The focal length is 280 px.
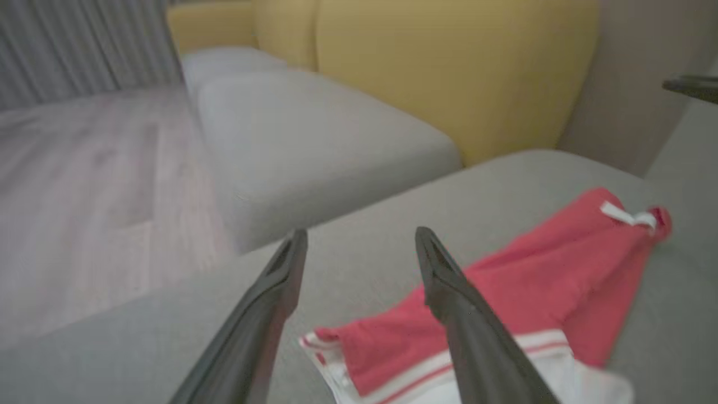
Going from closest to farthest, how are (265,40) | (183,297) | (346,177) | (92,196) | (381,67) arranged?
(183,297), (346,177), (381,67), (92,196), (265,40)

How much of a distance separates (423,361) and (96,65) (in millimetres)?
3578

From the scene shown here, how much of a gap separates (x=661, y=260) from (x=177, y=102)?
2717 millimetres

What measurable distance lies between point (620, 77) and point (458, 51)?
40.6 centimetres

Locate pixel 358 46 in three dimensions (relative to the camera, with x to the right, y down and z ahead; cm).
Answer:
(-0.6, -64.4, 103.9)

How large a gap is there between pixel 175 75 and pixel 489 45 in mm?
3194

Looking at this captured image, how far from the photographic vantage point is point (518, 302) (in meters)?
0.23

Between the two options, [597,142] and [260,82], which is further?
[260,82]

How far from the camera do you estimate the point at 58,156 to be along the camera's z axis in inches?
55.30

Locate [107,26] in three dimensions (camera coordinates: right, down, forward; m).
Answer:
(-2.227, -1.666, 2.267)

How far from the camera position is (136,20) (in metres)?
2.35

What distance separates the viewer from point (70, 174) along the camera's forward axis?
1243mm

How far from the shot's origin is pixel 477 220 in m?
0.36

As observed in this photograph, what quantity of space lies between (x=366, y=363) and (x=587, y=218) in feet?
1.01

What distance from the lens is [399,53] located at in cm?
84.9

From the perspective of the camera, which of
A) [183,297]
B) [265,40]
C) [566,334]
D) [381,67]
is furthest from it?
[265,40]

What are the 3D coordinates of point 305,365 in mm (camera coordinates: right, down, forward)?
(-43, 122, 219)

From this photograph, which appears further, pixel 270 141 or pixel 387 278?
pixel 270 141

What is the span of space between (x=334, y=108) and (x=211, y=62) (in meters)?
1.33

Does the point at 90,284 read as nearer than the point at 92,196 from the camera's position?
Yes

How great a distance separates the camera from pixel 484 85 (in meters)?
0.64

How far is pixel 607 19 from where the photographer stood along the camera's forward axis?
2.048ft

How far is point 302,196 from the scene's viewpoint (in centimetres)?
52.3
